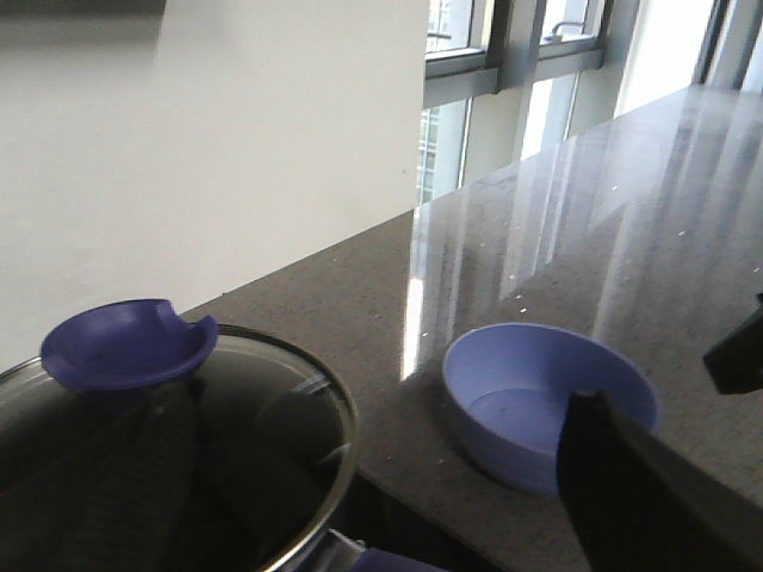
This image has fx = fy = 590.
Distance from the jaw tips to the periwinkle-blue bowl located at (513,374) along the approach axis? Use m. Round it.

0.32

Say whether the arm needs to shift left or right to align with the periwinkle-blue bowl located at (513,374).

right

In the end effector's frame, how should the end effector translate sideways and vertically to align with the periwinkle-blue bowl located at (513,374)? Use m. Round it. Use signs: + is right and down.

(0.11, 0.19)

